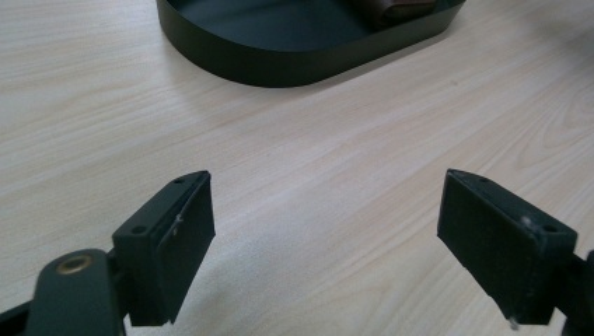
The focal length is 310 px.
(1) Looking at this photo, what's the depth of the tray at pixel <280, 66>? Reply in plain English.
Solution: The z-distance from the camera to the tray at pixel <280, 66> is 7.3 inches.
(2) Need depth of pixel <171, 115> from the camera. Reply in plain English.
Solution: Seen from the camera, pixel <171, 115> lies at a depth of 6.8 inches.
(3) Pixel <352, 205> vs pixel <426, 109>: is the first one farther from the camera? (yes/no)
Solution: No.
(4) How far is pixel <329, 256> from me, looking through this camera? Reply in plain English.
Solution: The distance from the camera to pixel <329, 256> is 5.9 inches.
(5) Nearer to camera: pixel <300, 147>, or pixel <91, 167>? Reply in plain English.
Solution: Of pixel <300, 147> and pixel <91, 167>, the lower depth value goes to pixel <91, 167>.
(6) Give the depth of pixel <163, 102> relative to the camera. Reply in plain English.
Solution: The estimated depth of pixel <163, 102> from the camera is 6.9 inches.
